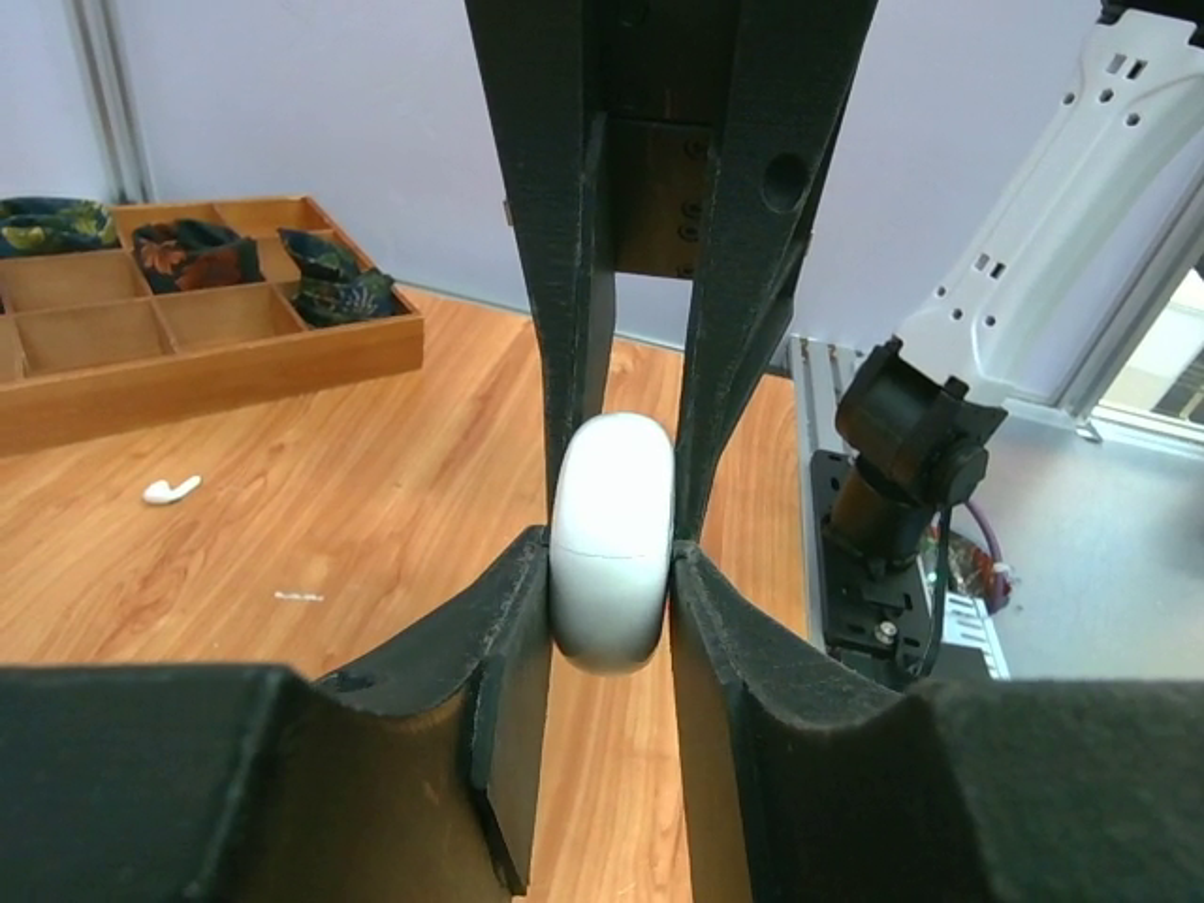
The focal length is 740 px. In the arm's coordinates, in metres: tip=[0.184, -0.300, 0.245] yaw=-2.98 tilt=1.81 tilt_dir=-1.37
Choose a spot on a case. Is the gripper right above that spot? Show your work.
Case: pixel (612, 540)
Where the gripper would land: (609, 549)
Offset right in the image: about -0.003 m
Offset up in the image: about -0.022 m
Image right, in the arm's axes = (cos(yaw), sin(yaw)) = (cos(-2.98), sin(-2.98)) = (-0.987, -0.161)
Image up, in the arm's axes = (-sin(yaw), cos(yaw)) = (0.161, -0.987)
Move = offset right * image right + offset up * image up = -0.003 * (-0.987, -0.161) + (-0.022) * (0.161, -0.987) = (-0.001, 0.022) m
New position = tip + move = (0.184, -0.300) + (-0.001, 0.022) = (0.183, -0.278) m
Distance to move = sqrt((-0.001)^2 + 0.022^2) = 0.022 m
Lined up (within 0.02 m)? 0.022 >= 0.02, so no
